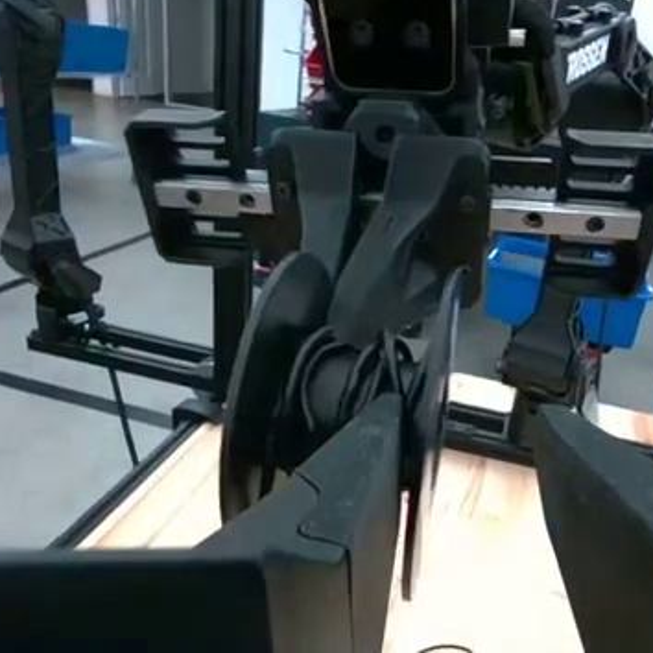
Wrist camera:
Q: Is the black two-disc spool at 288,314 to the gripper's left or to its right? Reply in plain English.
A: To center on the black two-disc spool at 288,314, the arm must translate left.
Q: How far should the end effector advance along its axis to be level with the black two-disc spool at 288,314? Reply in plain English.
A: In the gripper's forward direction, the gap from the tips to the black two-disc spool at 288,314 measures 26 mm.
